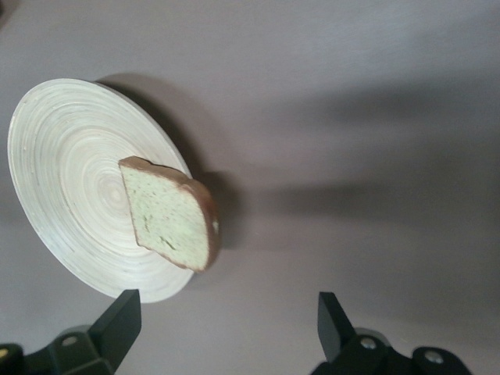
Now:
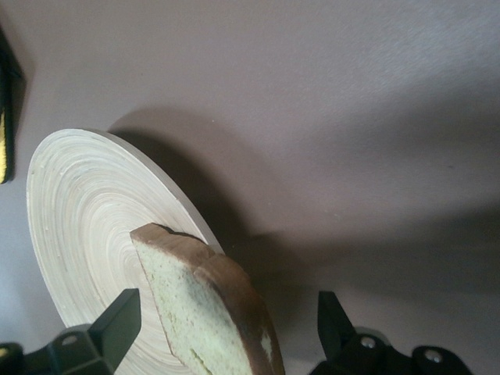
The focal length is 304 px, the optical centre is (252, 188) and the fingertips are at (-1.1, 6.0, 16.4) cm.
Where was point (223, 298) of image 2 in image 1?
[197, 200]
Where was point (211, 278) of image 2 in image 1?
[192, 190]
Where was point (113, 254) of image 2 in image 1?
[89, 175]
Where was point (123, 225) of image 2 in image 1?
[104, 154]
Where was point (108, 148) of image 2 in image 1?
[111, 99]
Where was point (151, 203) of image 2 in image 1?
[138, 142]
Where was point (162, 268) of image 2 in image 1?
[149, 185]
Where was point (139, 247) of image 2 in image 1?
[127, 171]
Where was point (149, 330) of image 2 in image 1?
[113, 232]
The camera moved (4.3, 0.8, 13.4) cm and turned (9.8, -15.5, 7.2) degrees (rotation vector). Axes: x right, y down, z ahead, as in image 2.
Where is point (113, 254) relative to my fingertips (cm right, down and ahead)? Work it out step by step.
Match in image 1: (89, 175)
Lens distortion: small
Without the rotation = (89, 175) rotated by (-9.8, 15.5, -7.2) degrees = (185, 240)
Disparity in x = 185 - 113 = 72 px
Pixels from centre = 185 - 252 = -67 px
Depth = (focal length · move right - pixels from centre · move ahead) / disparity = (304 · 4.3 - (-67) · 13.4) / 72 = (1307.2 - (-897.8)) / 72 = 2205 / 72 = 30.6 cm
Right of the camera = (x - centre x) · depth / focal length = (113 - 252) · 30.6 / 304 = -14.0 cm
Down from the camera = (y - centre y) · depth / focal length = (254 - 188) · 30.6 / 304 = 6.6 cm
From the fingertips = (right, down, depth) - fingertips = (-14.0, 6.6, 30.6) - (-1.1, 6.0, 16.4) = (-12.9, 0.6, 14.2) cm
Is that point where the fingertips would close? no
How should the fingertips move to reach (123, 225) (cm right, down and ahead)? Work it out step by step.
Match in image 1: (104, 154)
Lens distortion: small
Without the rotation = (104, 154) rotated by (-9.8, 15.5, -7.2) degrees = (196, 219)
Disparity in x = 196 - 123 = 73 px
Pixels from centre = 196 - 252 = -56 px
Depth = (focal length · move right - pixels from centre · move ahead) / disparity = (304 · 4.3 - (-56) · 13.4) / 73 = (1307.2 - (-750.4)) / 73 = 2057.6 / 73 = 28.2 cm
Right of the camera = (x - centre x) · depth / focal length = (123 - 252) · 28.2 / 304 = -12.0 cm
Down from the camera = (y - centre y) · depth / focal length = (225 - 188) · 28.2 / 304 = 3.4 cm
From the fingertips = (right, down, depth) - fingertips = (-12.0, 3.4, 28.2) - (-1.1, 6.0, 16.4) = (-10.9, -2.6, 11.8) cm
Is that point where the fingertips would close? no
